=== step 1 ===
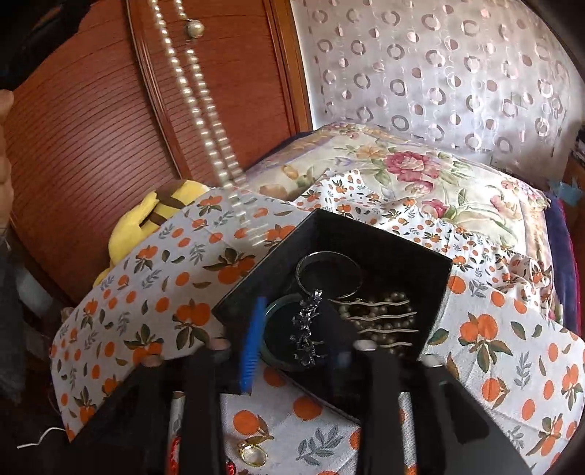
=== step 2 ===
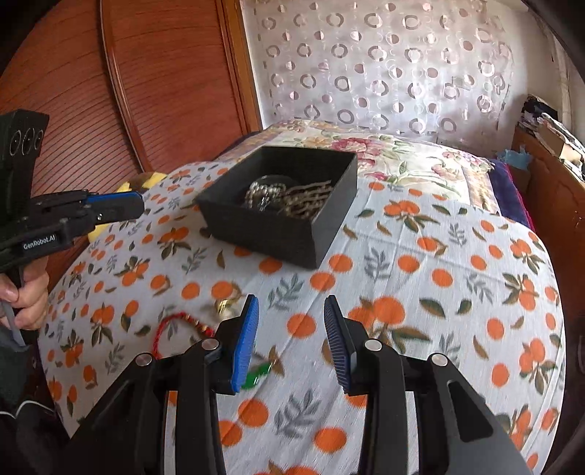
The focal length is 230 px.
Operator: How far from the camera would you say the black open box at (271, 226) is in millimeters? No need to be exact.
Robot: around 178 mm
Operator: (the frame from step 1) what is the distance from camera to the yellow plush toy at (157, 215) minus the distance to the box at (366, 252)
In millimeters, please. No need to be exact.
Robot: around 340 mm
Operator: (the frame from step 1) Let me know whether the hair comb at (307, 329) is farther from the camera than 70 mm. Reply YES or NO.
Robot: YES
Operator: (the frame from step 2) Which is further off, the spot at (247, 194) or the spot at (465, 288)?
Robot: the spot at (247, 194)
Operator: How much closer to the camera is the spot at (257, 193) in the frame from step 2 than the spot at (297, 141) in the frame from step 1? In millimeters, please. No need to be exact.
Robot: 827 mm
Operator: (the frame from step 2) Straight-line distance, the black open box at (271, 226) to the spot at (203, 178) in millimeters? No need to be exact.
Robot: around 260 mm
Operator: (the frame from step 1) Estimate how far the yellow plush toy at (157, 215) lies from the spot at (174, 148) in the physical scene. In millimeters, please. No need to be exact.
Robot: around 363 mm
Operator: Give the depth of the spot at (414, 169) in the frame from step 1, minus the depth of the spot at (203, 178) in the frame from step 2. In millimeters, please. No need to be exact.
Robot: 454 mm
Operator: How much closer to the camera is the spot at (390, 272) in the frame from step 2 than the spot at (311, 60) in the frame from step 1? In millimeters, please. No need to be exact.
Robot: 1383 mm
